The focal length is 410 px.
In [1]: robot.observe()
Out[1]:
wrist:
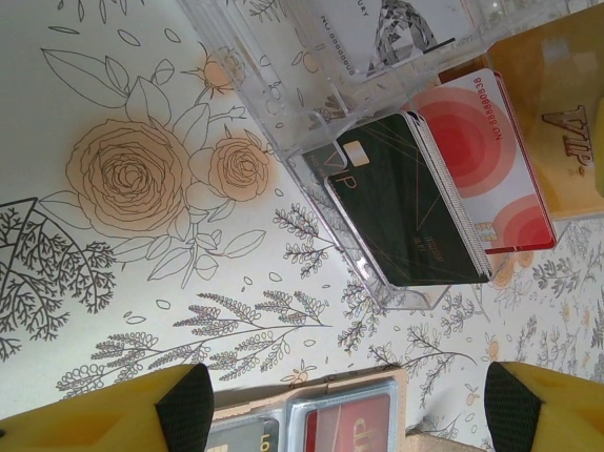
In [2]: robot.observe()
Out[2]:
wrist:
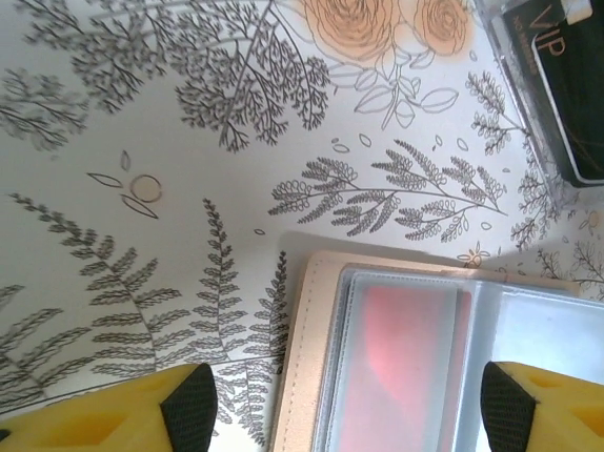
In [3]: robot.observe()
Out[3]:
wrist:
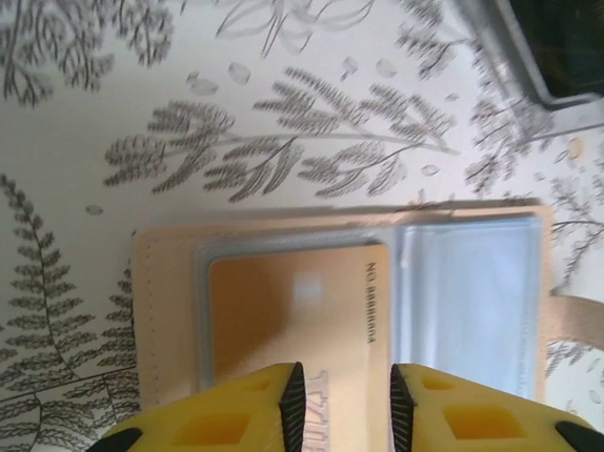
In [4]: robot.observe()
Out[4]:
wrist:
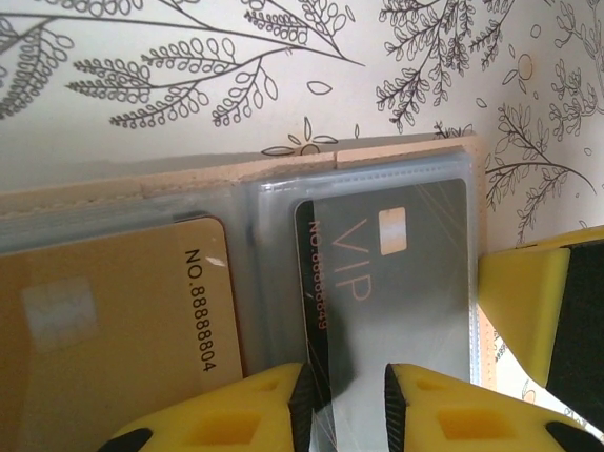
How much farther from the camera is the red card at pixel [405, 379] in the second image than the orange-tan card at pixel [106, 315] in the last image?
8.8 cm
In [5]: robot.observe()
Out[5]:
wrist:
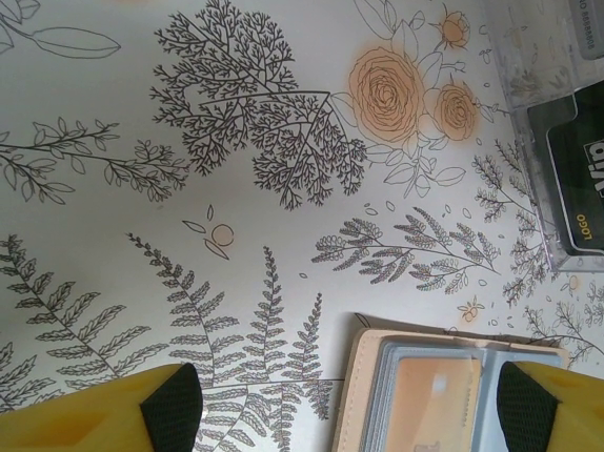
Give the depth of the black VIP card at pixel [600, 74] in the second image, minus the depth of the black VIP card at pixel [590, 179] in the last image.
-4.6 cm
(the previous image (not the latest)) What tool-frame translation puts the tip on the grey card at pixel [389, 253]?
1.0 cm to the right, 2.3 cm up, 1.9 cm forward
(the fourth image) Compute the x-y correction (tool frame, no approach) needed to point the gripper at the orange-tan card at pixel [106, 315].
4.0 cm to the left, 3.0 cm up
